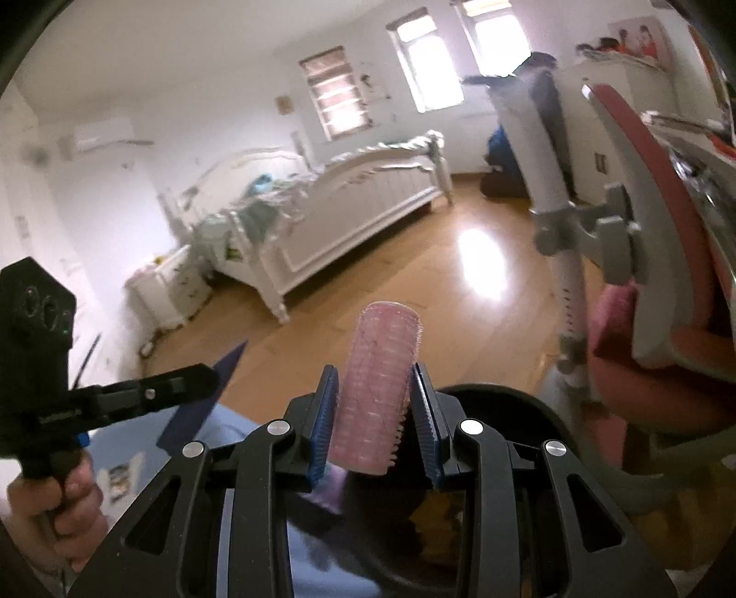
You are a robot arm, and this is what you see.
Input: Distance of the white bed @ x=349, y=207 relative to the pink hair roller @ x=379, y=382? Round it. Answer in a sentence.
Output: A string stretched from the pink hair roller @ x=379, y=382 to the white bed @ x=349, y=207 would measure 179cm.
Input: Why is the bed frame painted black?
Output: The bed frame is actually white, not black.
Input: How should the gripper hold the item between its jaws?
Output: Gently, so it isn't crushed
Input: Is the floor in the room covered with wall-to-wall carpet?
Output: No, it's wooden
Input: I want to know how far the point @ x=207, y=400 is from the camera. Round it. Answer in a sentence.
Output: The point @ x=207, y=400 has a depth from the camera of 13cm.
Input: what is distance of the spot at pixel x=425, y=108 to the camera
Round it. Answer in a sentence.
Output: The spot at pixel x=425, y=108 lies at roughly 292cm from the camera.
